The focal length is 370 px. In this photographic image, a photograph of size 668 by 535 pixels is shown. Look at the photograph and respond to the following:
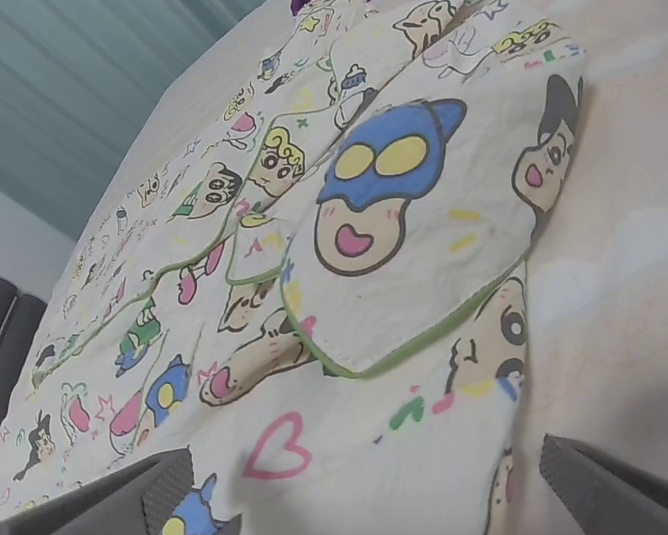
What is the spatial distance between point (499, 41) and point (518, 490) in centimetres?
19.3

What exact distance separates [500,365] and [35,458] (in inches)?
12.58

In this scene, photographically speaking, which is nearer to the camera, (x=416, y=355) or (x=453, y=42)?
(x=416, y=355)

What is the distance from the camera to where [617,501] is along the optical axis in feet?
0.158

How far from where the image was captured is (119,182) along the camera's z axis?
2.340ft

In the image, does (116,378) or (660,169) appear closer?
(660,169)

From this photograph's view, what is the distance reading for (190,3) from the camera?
1258 mm

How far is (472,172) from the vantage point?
92 mm

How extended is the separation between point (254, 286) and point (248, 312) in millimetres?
14

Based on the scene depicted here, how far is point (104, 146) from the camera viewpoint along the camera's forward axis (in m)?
1.699

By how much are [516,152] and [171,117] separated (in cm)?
78.5

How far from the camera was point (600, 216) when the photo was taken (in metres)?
0.090

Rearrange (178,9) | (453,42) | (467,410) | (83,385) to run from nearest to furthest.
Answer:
(467,410) → (453,42) → (83,385) → (178,9)

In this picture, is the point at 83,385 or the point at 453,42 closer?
the point at 453,42

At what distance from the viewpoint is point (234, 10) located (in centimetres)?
130.2

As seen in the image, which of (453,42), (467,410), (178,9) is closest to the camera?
(467,410)

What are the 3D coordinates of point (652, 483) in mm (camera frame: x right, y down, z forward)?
(56, 39, 46)

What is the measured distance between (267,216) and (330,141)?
64 millimetres

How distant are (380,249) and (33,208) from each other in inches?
99.74

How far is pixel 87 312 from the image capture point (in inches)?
13.73

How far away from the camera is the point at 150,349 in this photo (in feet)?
0.648

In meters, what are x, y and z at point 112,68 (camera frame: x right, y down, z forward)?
(-1.007, -0.891, 1.412)

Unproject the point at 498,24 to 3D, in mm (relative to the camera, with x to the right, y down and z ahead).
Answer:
(90, -135, 171)
